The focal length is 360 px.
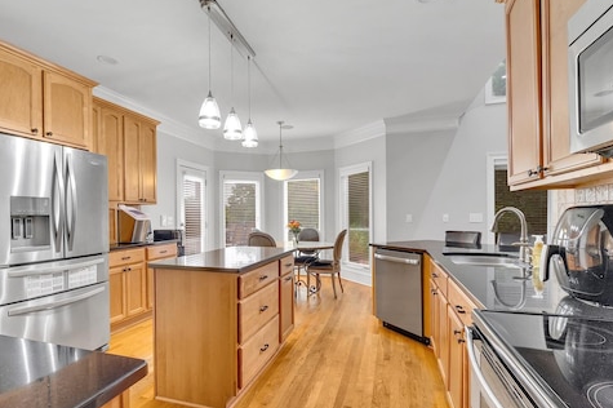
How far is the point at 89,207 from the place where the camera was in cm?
291

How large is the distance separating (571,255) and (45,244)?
10.3 feet

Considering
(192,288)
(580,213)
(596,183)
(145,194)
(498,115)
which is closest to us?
(580,213)

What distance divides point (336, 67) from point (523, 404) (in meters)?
3.22

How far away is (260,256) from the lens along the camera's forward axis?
2.73 meters

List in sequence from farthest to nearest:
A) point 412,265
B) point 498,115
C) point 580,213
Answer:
point 498,115 → point 412,265 → point 580,213

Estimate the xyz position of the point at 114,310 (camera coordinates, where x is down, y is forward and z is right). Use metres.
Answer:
(1.05, 3.37, -1.89)

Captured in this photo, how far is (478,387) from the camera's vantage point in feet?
4.25

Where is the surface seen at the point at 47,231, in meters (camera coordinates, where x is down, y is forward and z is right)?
(0.21, 2.57, -1.96)

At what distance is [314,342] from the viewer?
3325mm

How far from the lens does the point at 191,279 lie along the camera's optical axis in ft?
7.29

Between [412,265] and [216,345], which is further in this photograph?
[412,265]

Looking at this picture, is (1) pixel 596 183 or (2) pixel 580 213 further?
(1) pixel 596 183

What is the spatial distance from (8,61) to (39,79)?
25 centimetres

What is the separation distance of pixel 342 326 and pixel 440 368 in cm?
135

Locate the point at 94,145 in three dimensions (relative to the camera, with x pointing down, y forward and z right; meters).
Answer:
(-0.60, 3.59, -2.19)

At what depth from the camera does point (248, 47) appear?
2.93m

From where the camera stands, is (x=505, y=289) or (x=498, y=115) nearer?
(x=505, y=289)

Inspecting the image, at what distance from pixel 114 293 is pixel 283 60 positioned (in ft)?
8.99

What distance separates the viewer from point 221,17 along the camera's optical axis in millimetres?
2449

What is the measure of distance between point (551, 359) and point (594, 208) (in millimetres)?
761

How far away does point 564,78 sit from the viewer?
1.46 meters

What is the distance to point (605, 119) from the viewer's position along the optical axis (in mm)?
1033
